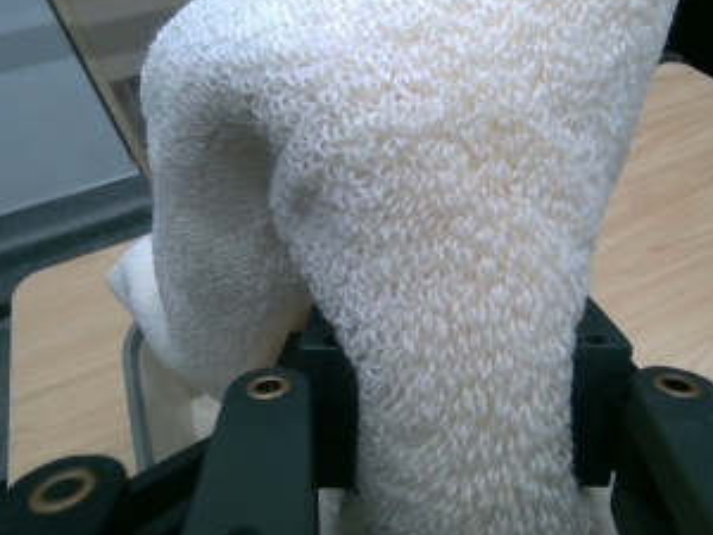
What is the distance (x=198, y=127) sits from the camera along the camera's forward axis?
0.273 feet

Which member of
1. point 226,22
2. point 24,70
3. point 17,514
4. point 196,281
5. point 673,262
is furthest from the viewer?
point 24,70

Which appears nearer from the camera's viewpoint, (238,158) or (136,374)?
(238,158)

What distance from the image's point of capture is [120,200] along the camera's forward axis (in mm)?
1468

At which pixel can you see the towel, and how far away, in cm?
[445, 227], 6.9 cm

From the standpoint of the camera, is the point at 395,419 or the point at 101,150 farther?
the point at 101,150

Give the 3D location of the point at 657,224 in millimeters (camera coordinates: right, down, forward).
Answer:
(276, -39, 454)

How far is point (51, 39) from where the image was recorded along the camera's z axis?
3.786ft

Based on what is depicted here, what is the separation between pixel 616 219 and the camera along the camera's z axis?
1.518ft

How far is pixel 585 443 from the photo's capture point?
7.3 cm

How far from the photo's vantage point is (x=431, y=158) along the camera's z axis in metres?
0.068

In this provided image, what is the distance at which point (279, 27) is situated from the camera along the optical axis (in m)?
0.073

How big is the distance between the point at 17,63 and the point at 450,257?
1399 millimetres

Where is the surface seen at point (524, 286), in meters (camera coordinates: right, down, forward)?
(0.022, 0.003, 0.067)

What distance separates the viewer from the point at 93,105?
1277mm

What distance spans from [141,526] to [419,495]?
0.036 metres

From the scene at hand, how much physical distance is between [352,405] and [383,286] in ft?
0.061
